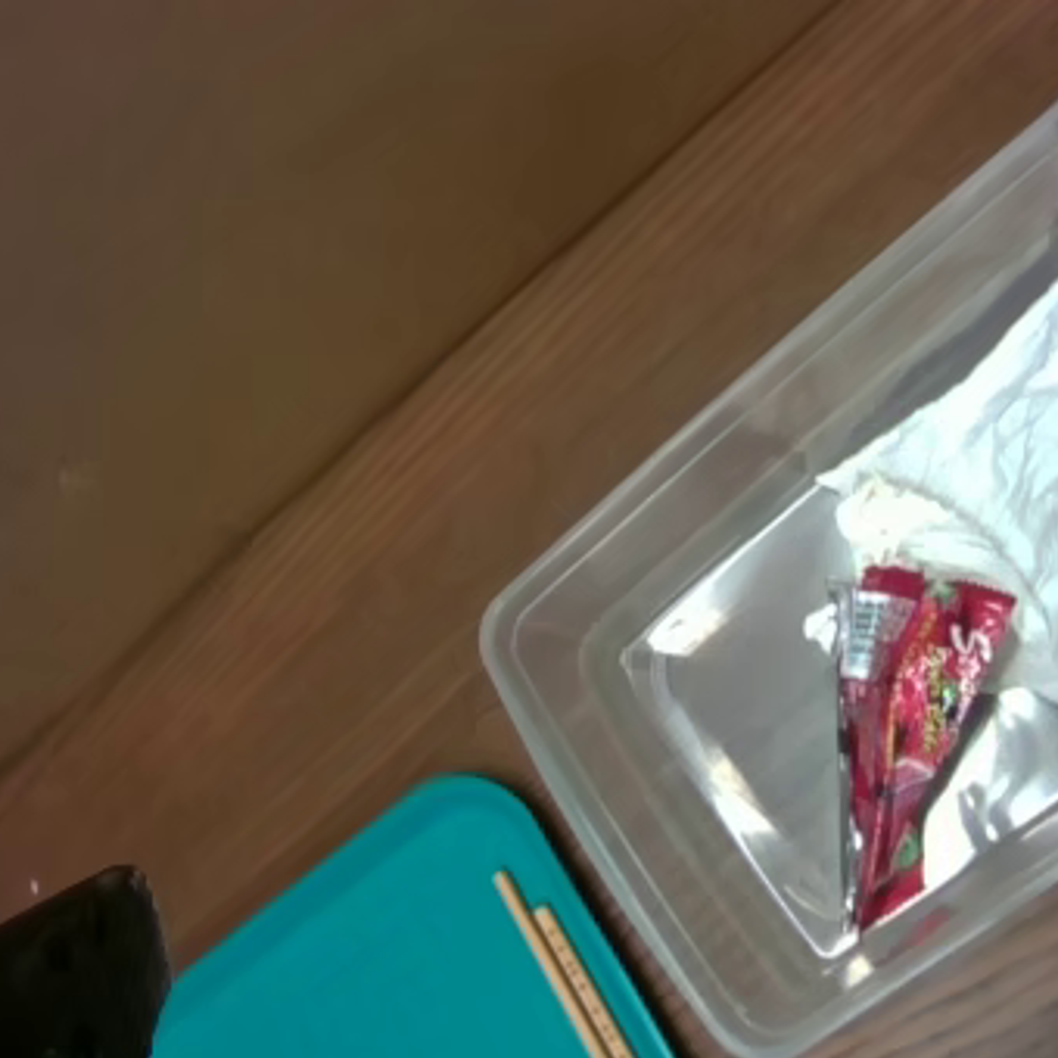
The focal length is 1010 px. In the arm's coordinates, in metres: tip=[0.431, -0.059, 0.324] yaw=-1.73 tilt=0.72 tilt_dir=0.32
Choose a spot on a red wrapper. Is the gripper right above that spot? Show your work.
Red wrapper: at (922, 623)
Spot straight below the gripper: (963, 801)
Error right in the image ≈ -0.006 m
Error up in the image ≈ 0.065 m
Image right, in the arm's axes = (cos(yaw), sin(yaw)) = (cos(-1.73), sin(-1.73)) = (-0.159, -0.987)
Image up, in the arm's axes = (-sin(yaw), cos(yaw)) = (0.987, -0.159)
Move = error right × image right + error up × image up = -0.006 × (-0.159, -0.987) + 0.065 × (0.987, -0.159) = (0.065, -0.004) m
Target = tip + move = (0.431, -0.059) + (0.065, -0.004) = (0.496, -0.063) m
Distance to move = √(0.065² + (-0.004)²) = 0.065 m
Lined up (within 0.02 m)? 0.065 ≥ 0.02, so no
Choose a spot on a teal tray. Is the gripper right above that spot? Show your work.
Teal tray: at (371, 1009)
Spot straight below the gripper: (963, 801)
Error right in the image ≈ -0.276 m
Error up in the image ≈ -0.103 m
Image right, in the arm's axes = (cos(yaw), sin(yaw)) = (cos(-1.73), sin(-1.73)) = (-0.159, -0.987)
Image up, in the arm's axes = (-sin(yaw), cos(yaw)) = (0.987, -0.159)
Move = error right × image right + error up × image up = -0.276 × (-0.159, -0.987) + (-0.103) × (0.987, -0.159) = (-0.058, 0.289) m
Target = tip + move = (0.431, -0.059) + (-0.058, 0.289) = (0.373, 0.230) m
Distance to move = √((-0.058)² + 0.289²) = 0.295 m
Lined up (within 0.02 m)? 0.295 ≥ 0.02, so no
